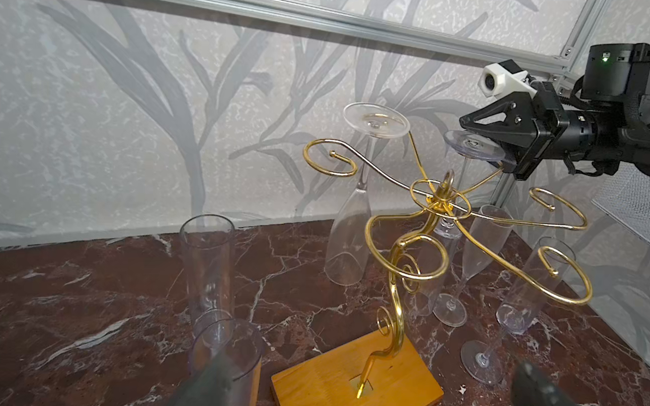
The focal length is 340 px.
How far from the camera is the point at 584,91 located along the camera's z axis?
358mm

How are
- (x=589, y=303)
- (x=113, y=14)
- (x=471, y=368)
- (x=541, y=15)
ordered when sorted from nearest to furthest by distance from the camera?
(x=113, y=14) < (x=471, y=368) < (x=541, y=15) < (x=589, y=303)

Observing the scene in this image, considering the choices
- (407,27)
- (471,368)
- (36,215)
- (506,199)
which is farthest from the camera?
(506,199)

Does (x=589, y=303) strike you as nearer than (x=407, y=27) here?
No

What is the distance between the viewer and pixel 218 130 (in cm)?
62.9

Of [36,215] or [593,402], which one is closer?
[593,402]

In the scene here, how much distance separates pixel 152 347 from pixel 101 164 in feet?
0.972

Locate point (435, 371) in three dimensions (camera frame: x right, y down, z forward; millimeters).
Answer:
(175, 246, 521)

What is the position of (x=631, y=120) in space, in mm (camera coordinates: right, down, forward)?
(332, -83, 323)

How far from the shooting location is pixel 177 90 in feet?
1.874

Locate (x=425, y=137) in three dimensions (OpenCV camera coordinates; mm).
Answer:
(244, -146, 778)

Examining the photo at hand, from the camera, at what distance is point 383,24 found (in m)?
0.557

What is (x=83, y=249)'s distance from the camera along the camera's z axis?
0.611 metres

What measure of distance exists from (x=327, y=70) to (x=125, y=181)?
396 millimetres

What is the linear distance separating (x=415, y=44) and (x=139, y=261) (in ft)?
1.937

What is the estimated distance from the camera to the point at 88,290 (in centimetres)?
55.6

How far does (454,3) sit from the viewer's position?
61.1cm

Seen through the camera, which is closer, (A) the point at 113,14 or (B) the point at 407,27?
(A) the point at 113,14

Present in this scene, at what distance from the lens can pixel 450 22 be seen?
0.630 m

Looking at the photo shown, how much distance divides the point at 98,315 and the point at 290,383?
28.8cm

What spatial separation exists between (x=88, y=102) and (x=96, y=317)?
0.293 meters

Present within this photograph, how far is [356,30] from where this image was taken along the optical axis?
1.808 feet

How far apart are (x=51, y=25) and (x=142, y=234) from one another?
1.058 feet
